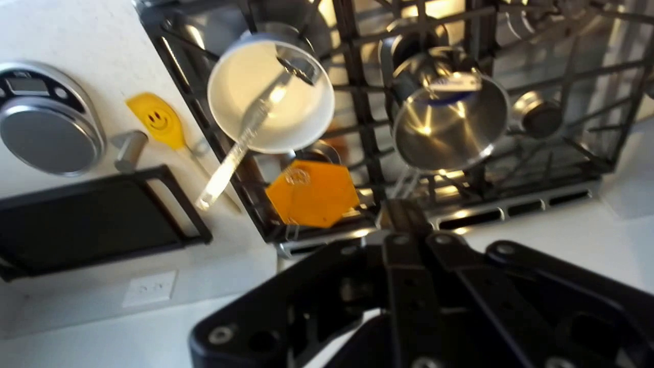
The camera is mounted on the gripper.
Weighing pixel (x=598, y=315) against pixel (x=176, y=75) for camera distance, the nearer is pixel (x=598, y=315).
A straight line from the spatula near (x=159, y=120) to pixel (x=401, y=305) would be 64.6 cm long.
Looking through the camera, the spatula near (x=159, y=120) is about 64.1 cm away.
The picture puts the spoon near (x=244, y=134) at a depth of 55.3 cm.
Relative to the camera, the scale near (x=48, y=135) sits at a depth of 62.0 cm.
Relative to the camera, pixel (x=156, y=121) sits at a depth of 64.2 cm.
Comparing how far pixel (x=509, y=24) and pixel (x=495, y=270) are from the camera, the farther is pixel (x=509, y=24).
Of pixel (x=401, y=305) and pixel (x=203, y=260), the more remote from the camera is pixel (x=203, y=260).
